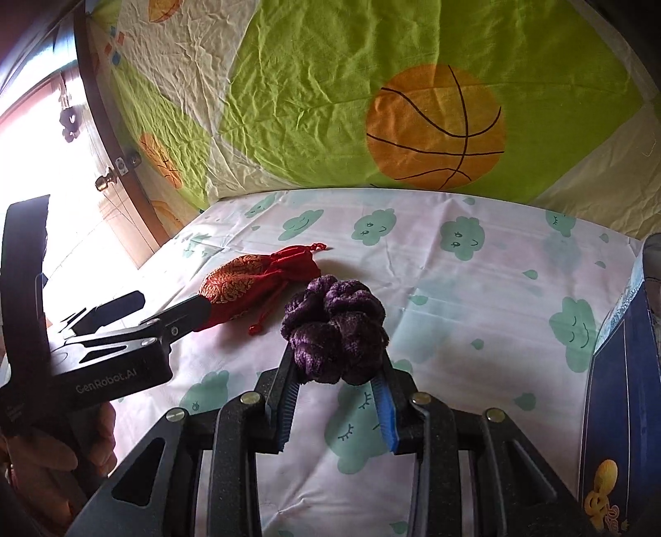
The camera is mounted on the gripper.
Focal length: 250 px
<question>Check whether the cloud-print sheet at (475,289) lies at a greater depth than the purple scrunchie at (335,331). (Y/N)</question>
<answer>Y</answer>
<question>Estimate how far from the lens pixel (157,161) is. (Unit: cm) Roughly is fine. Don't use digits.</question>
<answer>forty-four centimetres</answer>
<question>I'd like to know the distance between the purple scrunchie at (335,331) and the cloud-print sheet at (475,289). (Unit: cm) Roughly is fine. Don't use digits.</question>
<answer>twelve centimetres</answer>
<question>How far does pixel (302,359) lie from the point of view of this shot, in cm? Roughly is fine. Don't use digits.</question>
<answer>ten centimetres</answer>
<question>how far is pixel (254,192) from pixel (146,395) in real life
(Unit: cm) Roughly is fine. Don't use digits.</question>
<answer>thirty-seven centimetres</answer>
